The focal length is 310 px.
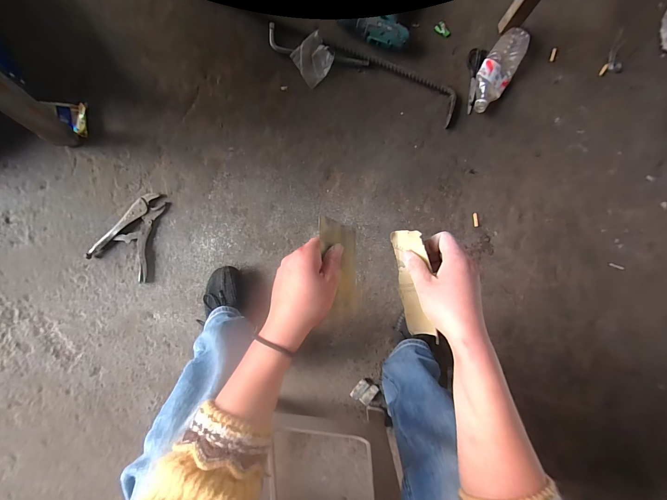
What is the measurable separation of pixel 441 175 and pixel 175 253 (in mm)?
698

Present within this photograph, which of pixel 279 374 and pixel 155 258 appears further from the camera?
pixel 155 258

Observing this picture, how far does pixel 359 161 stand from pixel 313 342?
1.593ft

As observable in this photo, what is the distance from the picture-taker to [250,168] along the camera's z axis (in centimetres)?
76.7

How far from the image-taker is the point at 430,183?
0.810 metres

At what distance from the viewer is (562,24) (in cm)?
79.4

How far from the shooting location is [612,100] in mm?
813

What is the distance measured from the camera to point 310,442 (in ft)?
2.687

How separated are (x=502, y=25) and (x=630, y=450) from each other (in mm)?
1259

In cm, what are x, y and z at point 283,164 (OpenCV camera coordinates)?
(-12.3, -21.3, 77.2)

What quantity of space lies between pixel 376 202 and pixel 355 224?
0.260 ft

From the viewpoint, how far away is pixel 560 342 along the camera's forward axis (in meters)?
0.869

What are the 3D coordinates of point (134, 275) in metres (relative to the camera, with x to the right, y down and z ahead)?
(-0.482, 0.062, 0.752)

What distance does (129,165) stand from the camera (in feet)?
2.424

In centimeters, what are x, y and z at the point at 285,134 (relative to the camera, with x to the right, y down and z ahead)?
(-11.9, -28.5, 77.2)

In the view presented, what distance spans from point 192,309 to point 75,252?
29.8cm

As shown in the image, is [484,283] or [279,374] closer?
[279,374]

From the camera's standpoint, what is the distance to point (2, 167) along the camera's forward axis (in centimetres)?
71.8

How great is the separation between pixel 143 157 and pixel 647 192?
4.282 ft

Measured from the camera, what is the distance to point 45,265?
2.391 ft

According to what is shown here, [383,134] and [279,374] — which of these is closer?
[279,374]
